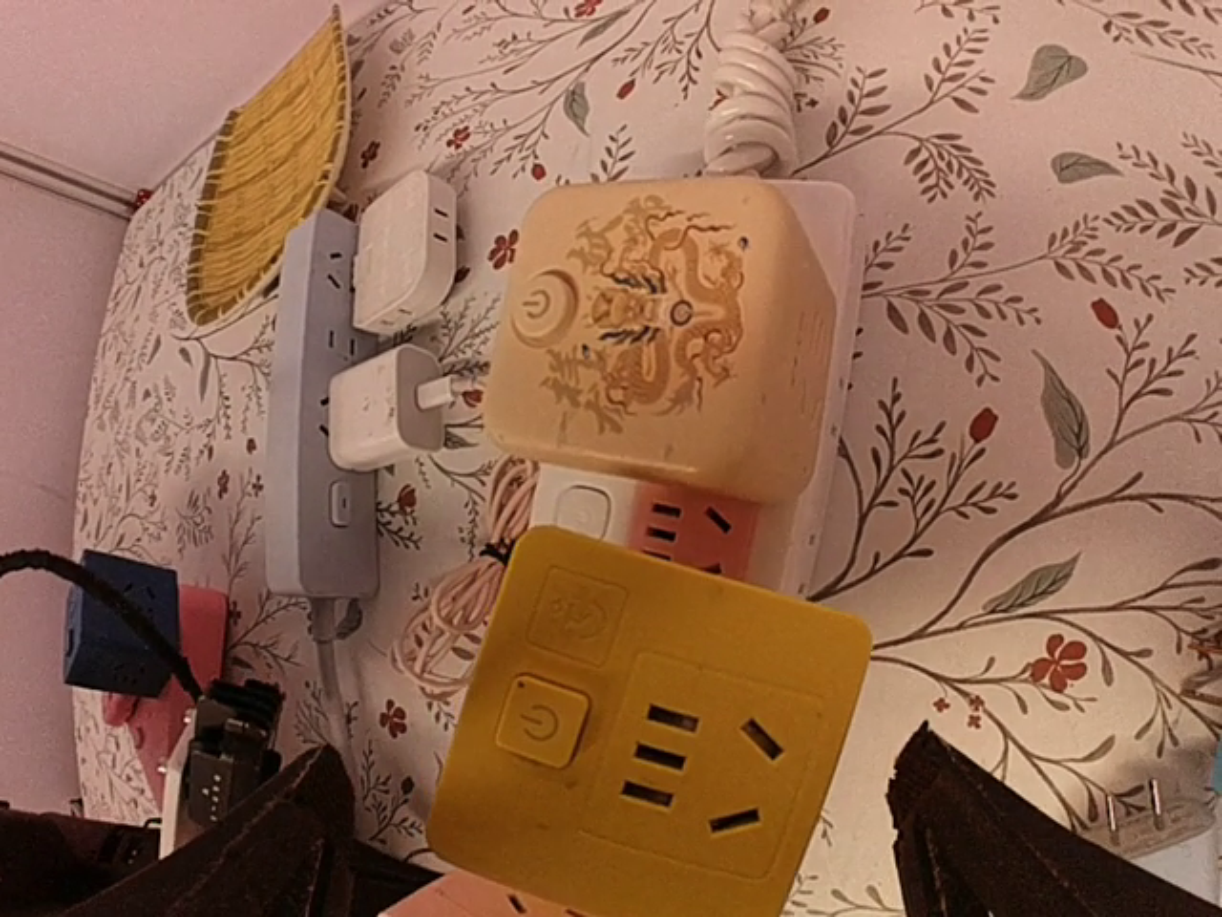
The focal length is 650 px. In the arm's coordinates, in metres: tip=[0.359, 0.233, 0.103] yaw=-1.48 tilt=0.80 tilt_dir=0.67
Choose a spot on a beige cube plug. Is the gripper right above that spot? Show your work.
Beige cube plug: at (663, 352)
Spot straight below the gripper: (623, 788)
Offset right in the image: about 0.007 m
Offset up in the image: about 0.072 m
Image right, in the arm's axes = (cos(yaw), sin(yaw)) = (cos(-1.48), sin(-1.48)) = (0.091, -0.996)
Image up, in the arm's axes = (-sin(yaw), cos(yaw)) = (0.996, 0.091)
Move = offset right * image right + offset up * image up = 0.007 * (0.091, -0.996) + 0.072 * (0.996, 0.091) = (0.072, 0.000) m
Goal = tip + move = (0.359, 0.233) + (0.072, 0.000) = (0.431, 0.233) m
Distance to move = sqrt(0.072^2 + 0.000^2) = 0.072 m
Lined up (within 0.02 m)? 0.072 >= 0.02, so no
